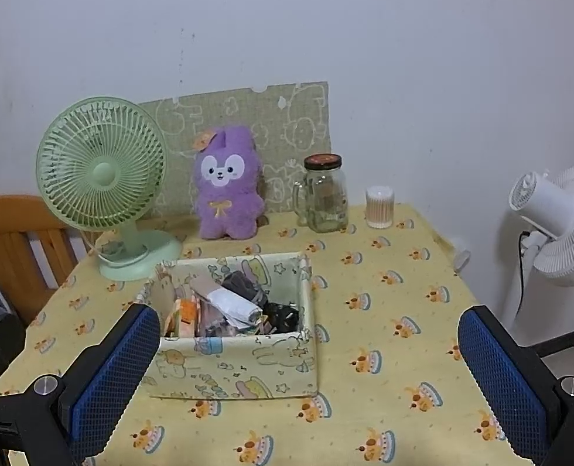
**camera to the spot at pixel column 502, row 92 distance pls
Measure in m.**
0.676 m

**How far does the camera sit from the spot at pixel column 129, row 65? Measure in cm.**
66.4 cm

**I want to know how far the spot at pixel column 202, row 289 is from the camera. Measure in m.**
0.414 m

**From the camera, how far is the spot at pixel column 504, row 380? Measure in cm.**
7.5 cm

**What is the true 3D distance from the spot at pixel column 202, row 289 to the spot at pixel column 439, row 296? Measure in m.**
0.326 m

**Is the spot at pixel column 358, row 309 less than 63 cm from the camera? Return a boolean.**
True

